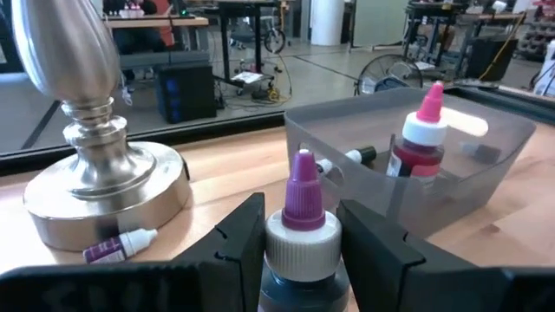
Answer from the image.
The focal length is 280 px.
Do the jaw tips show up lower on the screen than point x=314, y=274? Nope.
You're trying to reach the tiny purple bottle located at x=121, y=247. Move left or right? The tiny purple bottle located at x=121, y=247? left.
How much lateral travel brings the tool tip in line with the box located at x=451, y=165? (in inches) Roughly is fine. Approximately 7 in right.
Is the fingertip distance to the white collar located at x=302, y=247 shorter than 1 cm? Nope
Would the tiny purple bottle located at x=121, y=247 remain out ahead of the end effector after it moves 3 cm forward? Yep
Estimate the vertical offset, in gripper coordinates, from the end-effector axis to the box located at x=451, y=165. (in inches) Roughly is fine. Shift 2 in down.
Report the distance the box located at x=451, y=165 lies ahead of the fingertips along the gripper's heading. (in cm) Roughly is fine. I'd say 19 cm.
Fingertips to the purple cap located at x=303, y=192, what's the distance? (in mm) My estimate: 25 mm.
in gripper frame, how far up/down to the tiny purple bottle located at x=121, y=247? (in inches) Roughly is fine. Go 3 in down.
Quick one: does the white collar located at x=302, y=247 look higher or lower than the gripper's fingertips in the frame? In the frame, the white collar located at x=302, y=247 appears lower than the gripper's fingertips.
